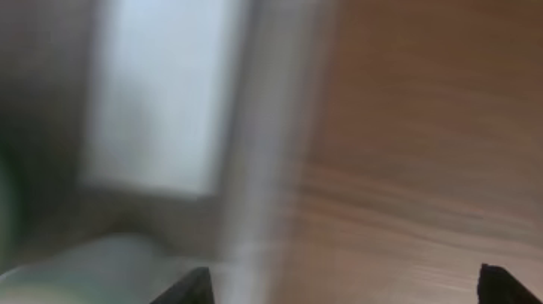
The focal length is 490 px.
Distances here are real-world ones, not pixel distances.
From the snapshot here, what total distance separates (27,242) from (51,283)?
0.122m

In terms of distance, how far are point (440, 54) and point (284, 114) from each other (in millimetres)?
100

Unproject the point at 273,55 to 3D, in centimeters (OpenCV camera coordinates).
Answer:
(0.2, -5.7, 28.3)

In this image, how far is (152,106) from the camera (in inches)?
11.49

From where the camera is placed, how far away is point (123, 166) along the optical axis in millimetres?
299

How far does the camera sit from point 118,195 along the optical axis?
30.2 centimetres

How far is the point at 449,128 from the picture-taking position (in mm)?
282

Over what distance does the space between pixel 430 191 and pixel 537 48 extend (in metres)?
0.109

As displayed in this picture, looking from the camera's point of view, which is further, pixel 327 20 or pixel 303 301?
pixel 303 301

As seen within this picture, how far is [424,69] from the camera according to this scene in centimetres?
27.8

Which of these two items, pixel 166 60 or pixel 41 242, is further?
pixel 41 242

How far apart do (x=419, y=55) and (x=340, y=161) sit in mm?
79

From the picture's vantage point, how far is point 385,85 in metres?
0.281

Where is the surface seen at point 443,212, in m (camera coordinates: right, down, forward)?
(0.106, 0.037, 0.290)

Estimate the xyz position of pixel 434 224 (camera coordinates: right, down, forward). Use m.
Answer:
(0.101, 0.045, 0.291)

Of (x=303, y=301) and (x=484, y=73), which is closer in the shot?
(x=484, y=73)

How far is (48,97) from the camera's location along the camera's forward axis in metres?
0.296

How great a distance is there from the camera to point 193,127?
11.49 inches

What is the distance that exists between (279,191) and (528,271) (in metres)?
0.165

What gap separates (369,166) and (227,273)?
0.108 meters

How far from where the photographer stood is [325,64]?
0.283 m
